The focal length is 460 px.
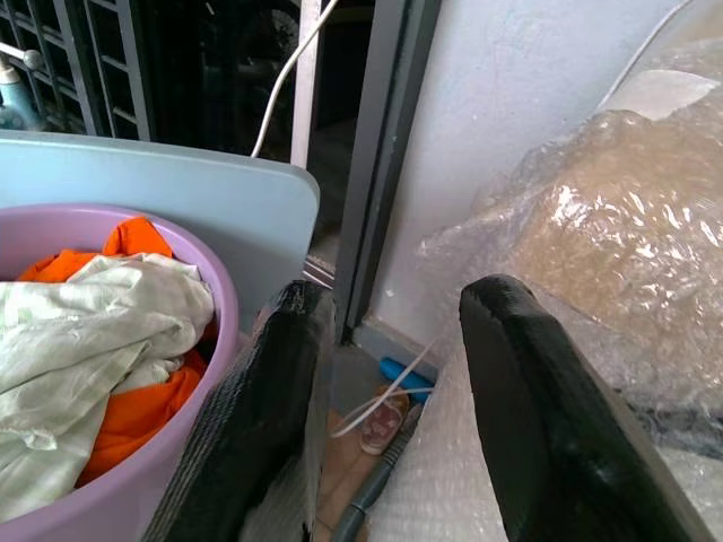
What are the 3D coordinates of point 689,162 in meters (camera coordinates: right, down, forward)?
(0.098, -0.030, 0.138)

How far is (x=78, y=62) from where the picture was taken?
1.125m

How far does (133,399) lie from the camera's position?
0.330 metres

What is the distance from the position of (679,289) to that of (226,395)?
0.461 ft

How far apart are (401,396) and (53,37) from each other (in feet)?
4.040

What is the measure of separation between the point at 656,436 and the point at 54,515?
297 millimetres

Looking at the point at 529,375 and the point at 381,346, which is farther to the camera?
the point at 381,346

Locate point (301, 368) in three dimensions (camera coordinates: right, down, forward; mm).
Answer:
(-9, 15, 67)

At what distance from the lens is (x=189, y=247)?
0.438 metres

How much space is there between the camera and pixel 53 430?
286mm

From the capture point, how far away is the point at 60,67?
1.216 meters

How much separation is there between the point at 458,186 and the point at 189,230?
1.584 feet

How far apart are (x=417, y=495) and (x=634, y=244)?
0.199m

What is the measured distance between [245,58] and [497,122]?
2.239 ft

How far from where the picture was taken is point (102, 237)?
463 millimetres

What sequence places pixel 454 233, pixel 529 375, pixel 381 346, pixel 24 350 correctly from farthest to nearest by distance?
pixel 381 346, pixel 24 350, pixel 454 233, pixel 529 375

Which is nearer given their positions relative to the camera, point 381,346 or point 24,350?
point 24,350

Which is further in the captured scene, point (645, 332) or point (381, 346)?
point (381, 346)

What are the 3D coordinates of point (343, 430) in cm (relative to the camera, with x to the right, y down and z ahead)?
(-4.1, 34.4, 94.2)

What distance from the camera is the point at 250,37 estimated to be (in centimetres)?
106.4

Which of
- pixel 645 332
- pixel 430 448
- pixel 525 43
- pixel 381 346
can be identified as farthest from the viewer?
pixel 381 346

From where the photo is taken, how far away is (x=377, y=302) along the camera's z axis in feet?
3.353

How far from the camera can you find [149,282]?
0.400m
